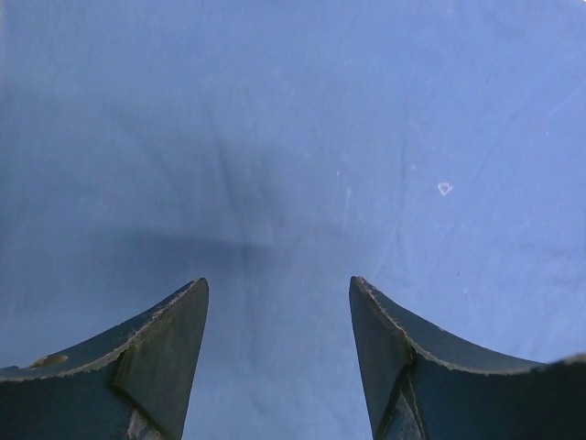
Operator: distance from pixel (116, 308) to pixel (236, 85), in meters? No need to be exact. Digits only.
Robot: 0.12
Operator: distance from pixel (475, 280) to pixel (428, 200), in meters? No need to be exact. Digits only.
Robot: 0.08
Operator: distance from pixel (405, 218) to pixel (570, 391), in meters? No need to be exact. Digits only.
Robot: 0.19
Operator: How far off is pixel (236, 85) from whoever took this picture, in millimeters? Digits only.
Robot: 171
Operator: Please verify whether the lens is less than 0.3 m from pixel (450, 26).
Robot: yes
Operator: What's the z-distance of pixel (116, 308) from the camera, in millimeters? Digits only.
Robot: 166
